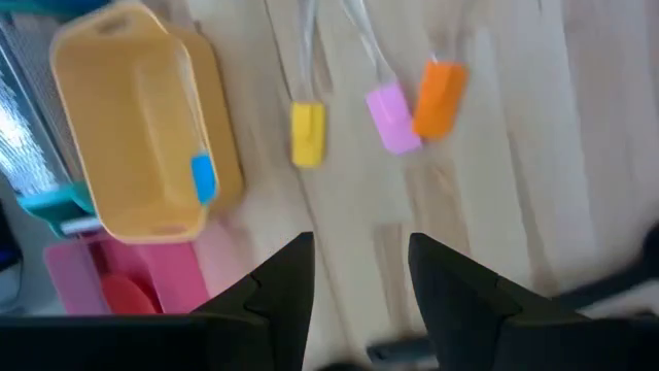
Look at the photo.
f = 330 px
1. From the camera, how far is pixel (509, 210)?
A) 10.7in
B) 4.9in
A) 10.7in
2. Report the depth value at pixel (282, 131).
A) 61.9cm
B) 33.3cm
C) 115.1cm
B) 33.3cm
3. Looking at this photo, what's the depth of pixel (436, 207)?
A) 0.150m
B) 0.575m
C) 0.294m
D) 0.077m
C) 0.294m
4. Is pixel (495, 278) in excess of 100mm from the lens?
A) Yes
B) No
B) No
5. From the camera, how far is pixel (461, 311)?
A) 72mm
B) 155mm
A) 72mm
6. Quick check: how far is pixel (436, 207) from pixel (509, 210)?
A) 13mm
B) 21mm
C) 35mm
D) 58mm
D) 58mm
